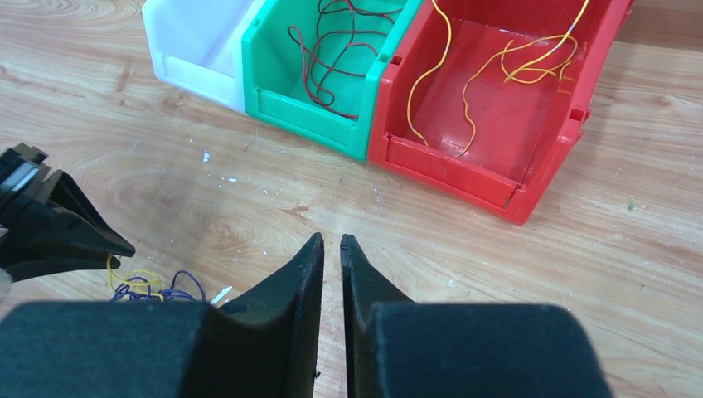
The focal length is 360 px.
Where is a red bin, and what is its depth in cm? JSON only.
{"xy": [528, 116], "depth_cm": 28.2}
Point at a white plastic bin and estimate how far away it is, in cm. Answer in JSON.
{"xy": [196, 29], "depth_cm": 36.4}
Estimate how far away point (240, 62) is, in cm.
28.8
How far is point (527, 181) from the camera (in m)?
0.23
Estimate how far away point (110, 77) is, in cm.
41.8
